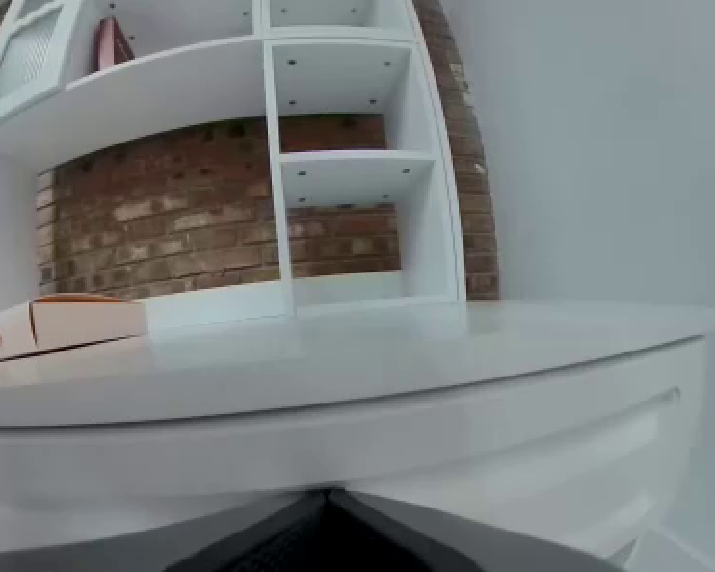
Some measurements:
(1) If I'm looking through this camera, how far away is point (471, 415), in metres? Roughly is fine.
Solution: About 0.10 m.
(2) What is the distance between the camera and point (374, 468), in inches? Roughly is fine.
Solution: Roughly 4 in.
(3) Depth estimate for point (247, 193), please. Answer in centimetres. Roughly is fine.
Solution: Point (247, 193) sits about 74 cm away.
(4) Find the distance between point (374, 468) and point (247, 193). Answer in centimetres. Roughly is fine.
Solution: Looks like 77 cm.
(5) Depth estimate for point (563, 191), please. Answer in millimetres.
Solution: Approximately 602 mm.
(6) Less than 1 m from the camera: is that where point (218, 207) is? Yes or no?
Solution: Yes
